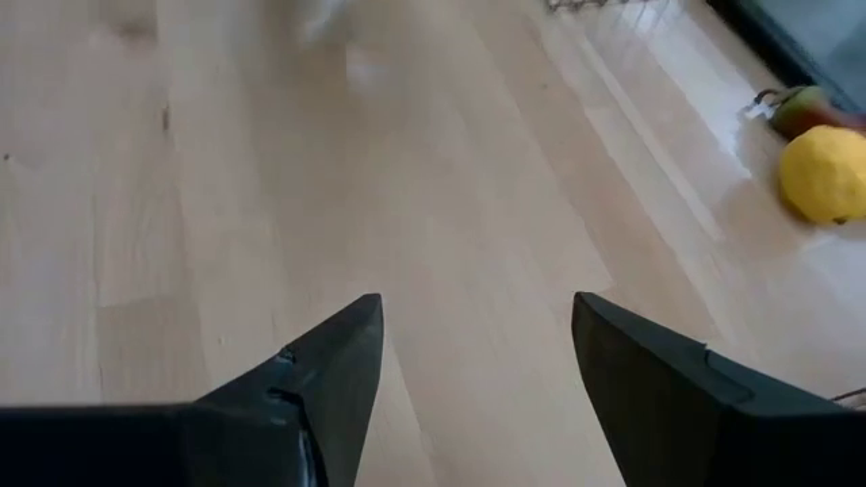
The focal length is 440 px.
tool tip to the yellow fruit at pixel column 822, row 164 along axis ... 19cm
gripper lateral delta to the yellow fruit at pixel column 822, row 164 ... right: 24cm
